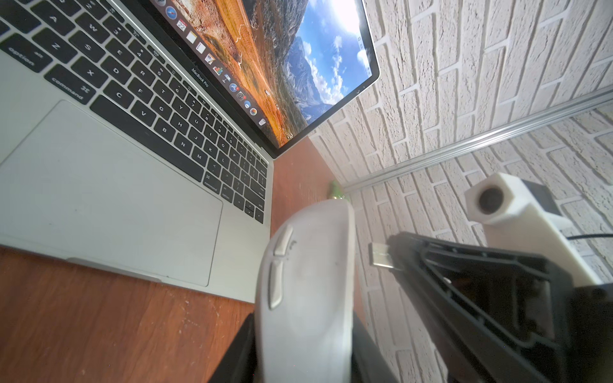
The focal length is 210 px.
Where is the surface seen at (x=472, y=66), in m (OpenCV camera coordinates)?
(0.413, -0.297, 0.519)

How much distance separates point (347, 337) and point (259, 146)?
0.316 m

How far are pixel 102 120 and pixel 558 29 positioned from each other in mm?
809

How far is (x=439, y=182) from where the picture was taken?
0.702 m

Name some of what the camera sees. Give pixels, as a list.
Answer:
- light grey mouse [305, 282]

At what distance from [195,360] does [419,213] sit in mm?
696

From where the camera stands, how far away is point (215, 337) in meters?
0.194

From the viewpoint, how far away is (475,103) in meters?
0.597

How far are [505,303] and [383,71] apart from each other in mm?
539

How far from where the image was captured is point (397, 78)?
1.768 ft

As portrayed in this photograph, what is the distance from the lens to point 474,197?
199 mm

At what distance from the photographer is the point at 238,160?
28.8 centimetres

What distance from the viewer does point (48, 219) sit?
121mm

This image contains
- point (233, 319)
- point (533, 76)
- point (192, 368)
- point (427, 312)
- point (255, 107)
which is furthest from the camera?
point (533, 76)

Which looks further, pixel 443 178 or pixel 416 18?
pixel 443 178

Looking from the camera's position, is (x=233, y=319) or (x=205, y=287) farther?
(x=233, y=319)

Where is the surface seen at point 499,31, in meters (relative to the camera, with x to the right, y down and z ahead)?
(0.424, -0.334, 0.462)

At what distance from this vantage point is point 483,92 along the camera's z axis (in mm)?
572
